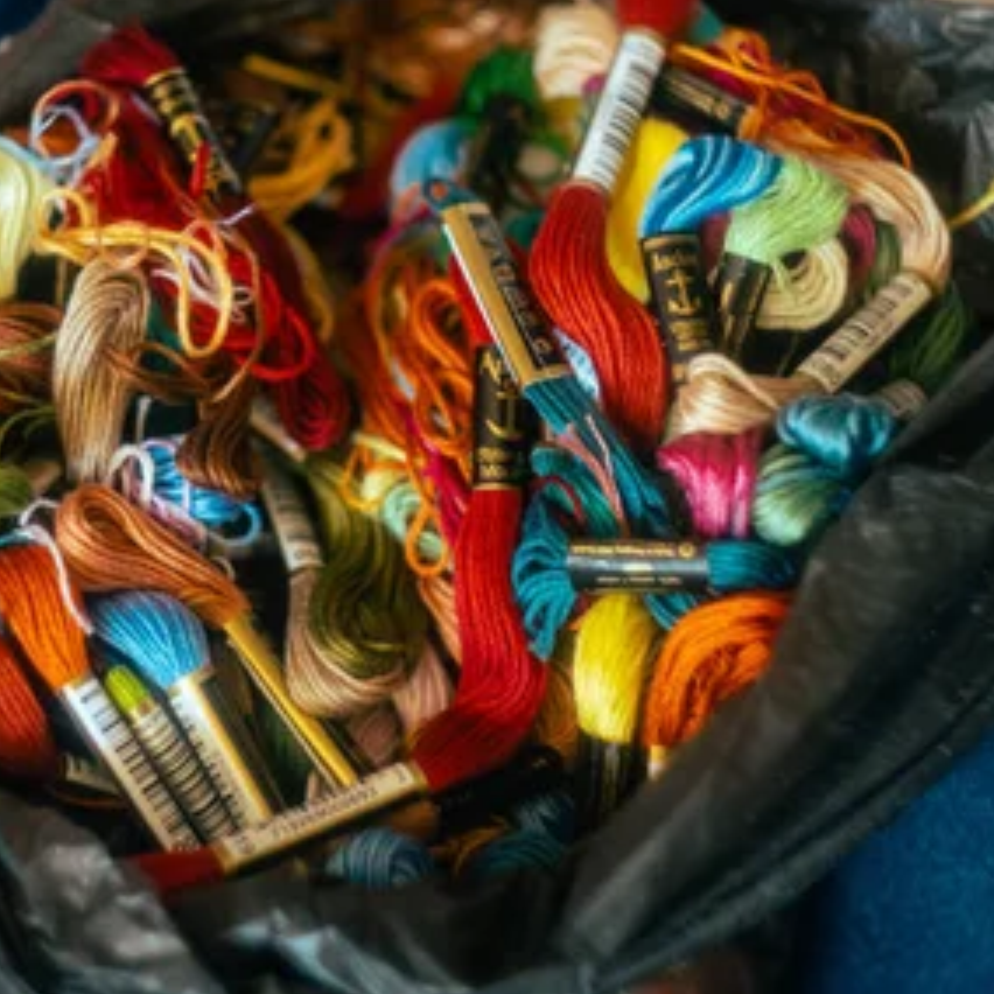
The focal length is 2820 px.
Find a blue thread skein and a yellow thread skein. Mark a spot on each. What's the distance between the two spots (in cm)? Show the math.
Blue thread skein: at (708, 183), depth ≈ 81.6 cm
Yellow thread skein: at (635, 201), depth ≈ 84.7 cm
Gap across the image ≈ 1.9 cm
Depth gap = 84.7 - 81.6 = 3.1 cm
Distance = √(gap across the image² + depth gap²) = √(1.9² + 3.1²) = 3.6 cm
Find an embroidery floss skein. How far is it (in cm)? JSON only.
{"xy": [593, 187], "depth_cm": 83.6}
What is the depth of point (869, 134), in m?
0.862
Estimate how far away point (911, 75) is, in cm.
86.4
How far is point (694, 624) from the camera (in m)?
0.774
